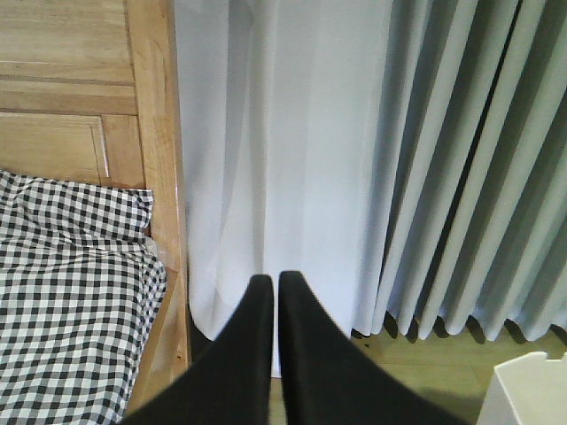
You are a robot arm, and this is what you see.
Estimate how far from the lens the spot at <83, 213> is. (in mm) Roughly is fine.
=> ~811 mm.
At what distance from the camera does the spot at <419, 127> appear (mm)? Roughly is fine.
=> ~947 mm.
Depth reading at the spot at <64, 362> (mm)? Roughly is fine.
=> ~589 mm.
